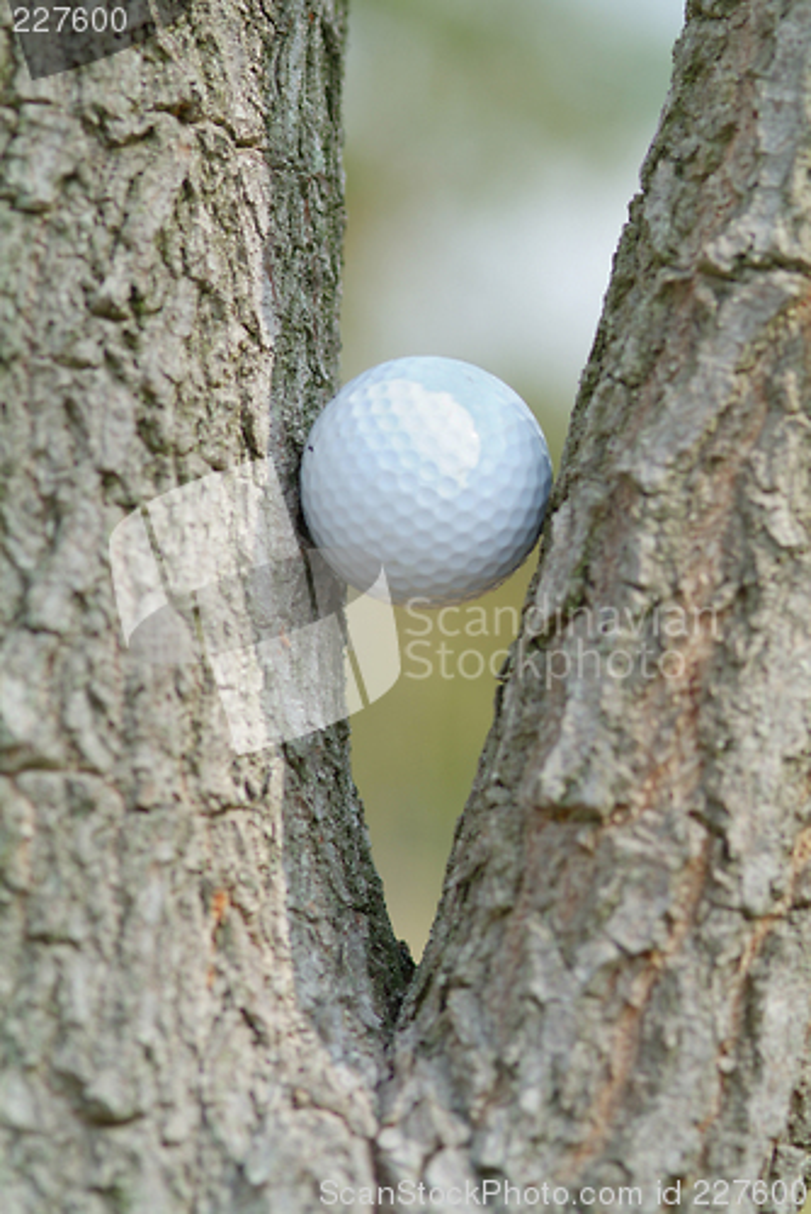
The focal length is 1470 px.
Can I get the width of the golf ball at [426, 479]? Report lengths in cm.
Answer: 4.3 cm
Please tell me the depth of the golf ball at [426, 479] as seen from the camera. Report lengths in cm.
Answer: 25.1 cm
